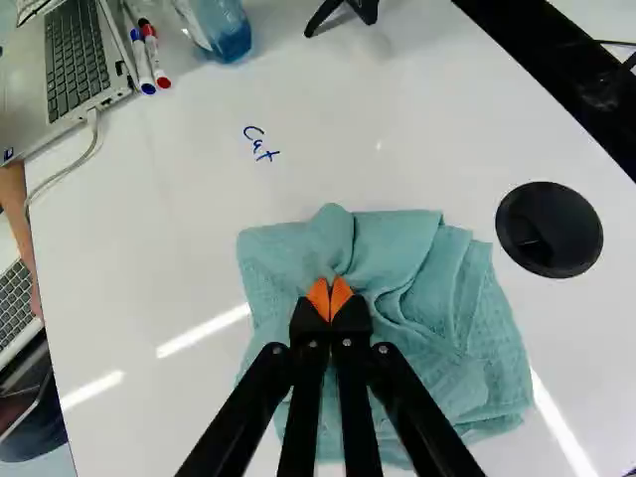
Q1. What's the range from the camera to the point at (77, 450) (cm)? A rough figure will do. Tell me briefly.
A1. 21 cm.

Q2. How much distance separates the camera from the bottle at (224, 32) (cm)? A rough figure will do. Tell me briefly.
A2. The bottle at (224, 32) sits about 27 cm away.

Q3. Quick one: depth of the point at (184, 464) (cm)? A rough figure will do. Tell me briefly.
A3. 8 cm.

